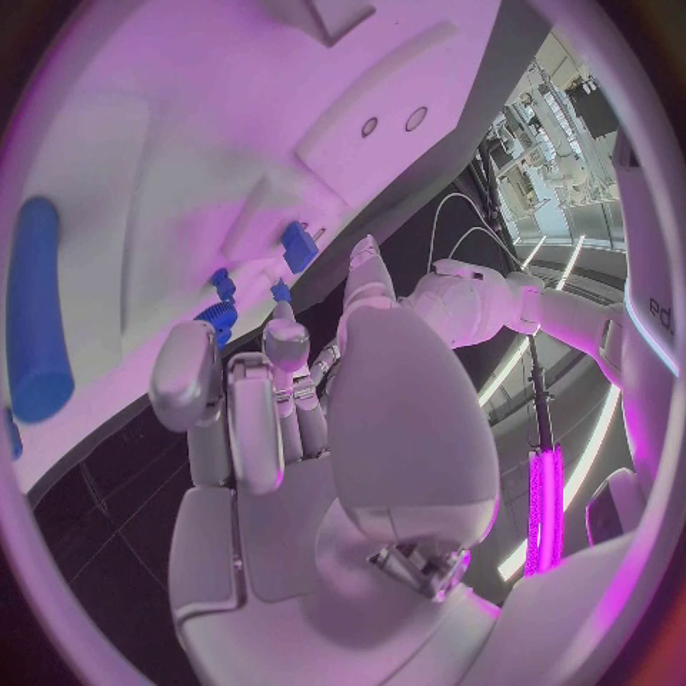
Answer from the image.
farther object (the surface at x=300, y=136 | the surface at x=223, y=326): surface at x=223, y=326
the surface at x=327, y=192 observed depth (mm): 137
the surface at x=365, y=136 depth (mm): 96
depth offset the surface at x=270, y=272 relative to the surface at x=237, y=249 (mm): 71
the surface at x=306, y=187 z distance from camera (mm): 114
Euclidean distance the surface at x=300, y=136 to the surface at x=237, y=249 (mm): 67
the surface at x=270, y=272 distance from the surface at x=223, y=326 (mm): 63
